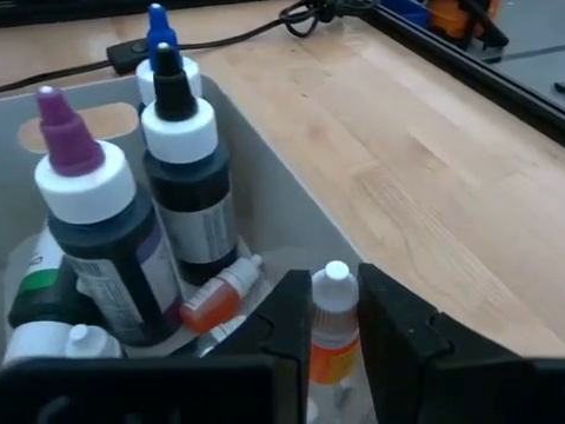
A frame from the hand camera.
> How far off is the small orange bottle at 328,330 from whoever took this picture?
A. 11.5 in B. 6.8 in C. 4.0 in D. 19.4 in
C. 4.0 in
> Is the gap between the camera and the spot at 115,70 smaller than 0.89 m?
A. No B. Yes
B. Yes
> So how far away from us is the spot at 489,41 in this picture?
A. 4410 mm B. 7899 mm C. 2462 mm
C. 2462 mm
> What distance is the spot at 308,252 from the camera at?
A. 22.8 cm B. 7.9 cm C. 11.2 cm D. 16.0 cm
D. 16.0 cm
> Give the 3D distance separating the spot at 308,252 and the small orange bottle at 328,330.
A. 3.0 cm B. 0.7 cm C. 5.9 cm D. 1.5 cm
C. 5.9 cm
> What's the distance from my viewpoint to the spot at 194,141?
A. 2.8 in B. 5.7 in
B. 5.7 in
